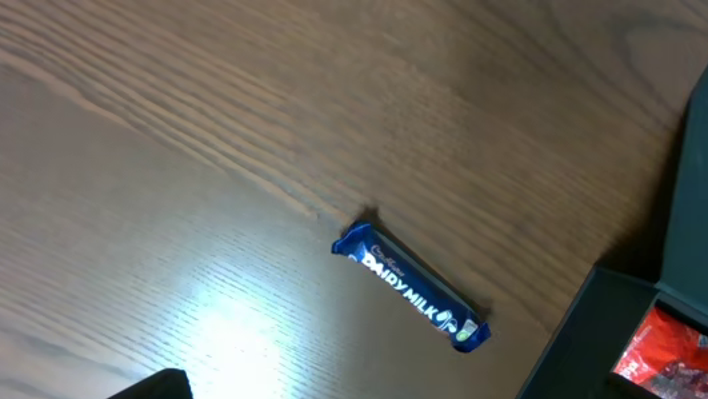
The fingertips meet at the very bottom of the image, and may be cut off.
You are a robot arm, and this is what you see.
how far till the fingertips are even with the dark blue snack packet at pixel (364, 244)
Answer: 0.227 m
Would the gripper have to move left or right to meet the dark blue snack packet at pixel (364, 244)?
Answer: left
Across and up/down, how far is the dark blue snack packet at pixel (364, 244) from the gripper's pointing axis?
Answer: left: 0.017 m, down: 0.077 m
